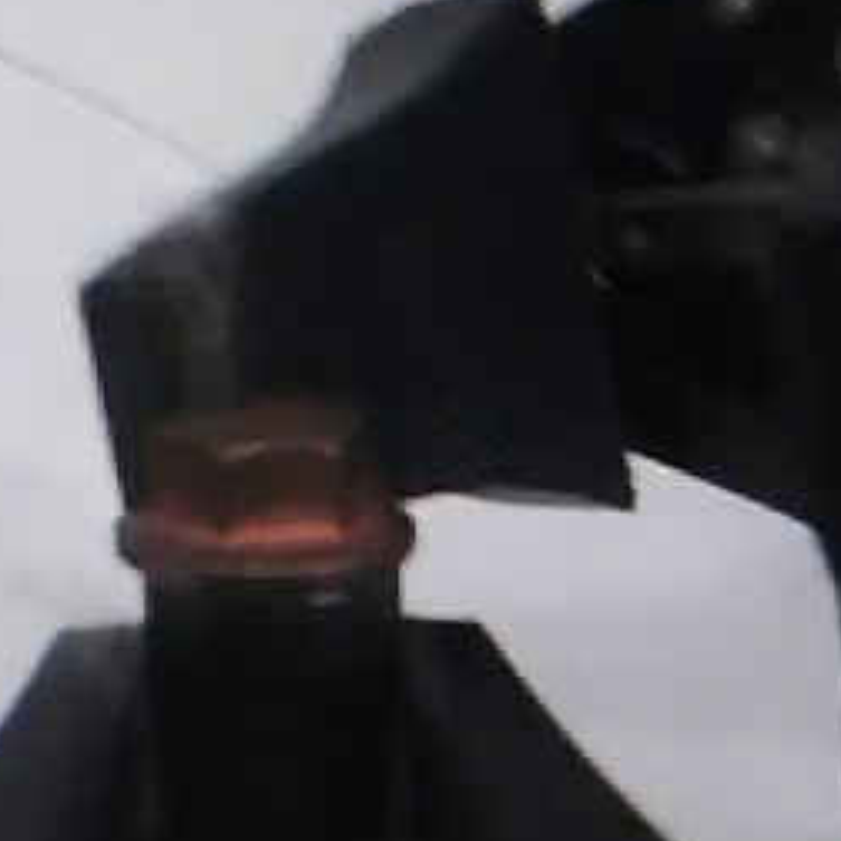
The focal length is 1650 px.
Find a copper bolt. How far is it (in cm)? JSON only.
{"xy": [263, 490], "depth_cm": 10.6}
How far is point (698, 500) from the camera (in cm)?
60.2
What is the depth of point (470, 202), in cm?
15.3
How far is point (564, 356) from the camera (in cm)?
15.8
